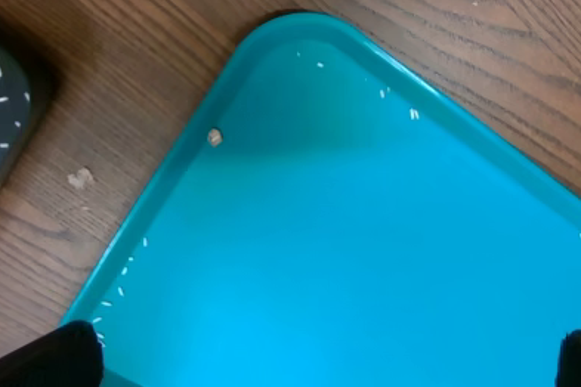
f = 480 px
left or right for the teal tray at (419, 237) right
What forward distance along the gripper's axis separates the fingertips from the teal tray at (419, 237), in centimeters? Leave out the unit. 20.2
